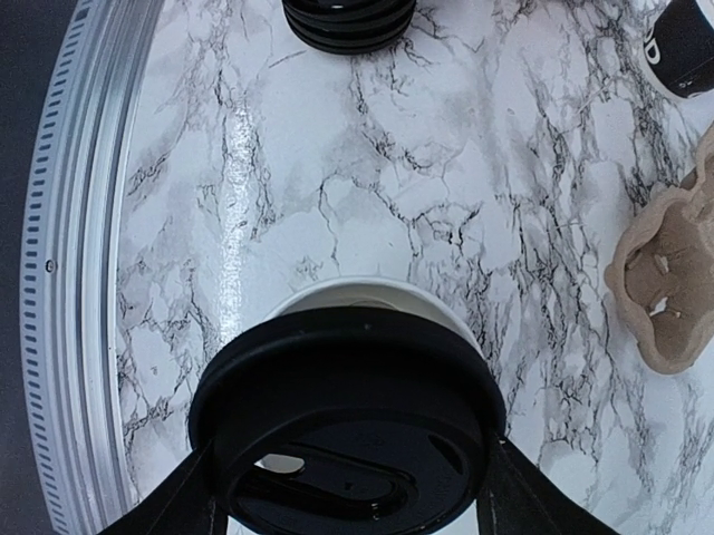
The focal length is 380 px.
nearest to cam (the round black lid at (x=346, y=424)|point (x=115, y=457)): round black lid at (x=346, y=424)
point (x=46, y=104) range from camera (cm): 26.6
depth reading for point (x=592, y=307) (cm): 22.2
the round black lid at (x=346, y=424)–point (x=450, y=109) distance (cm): 22.1
